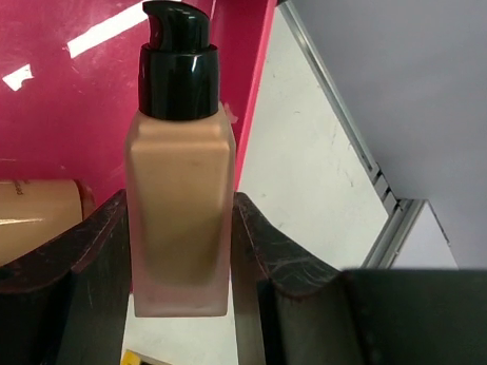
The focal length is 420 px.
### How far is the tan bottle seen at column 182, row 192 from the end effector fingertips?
0.03 metres.

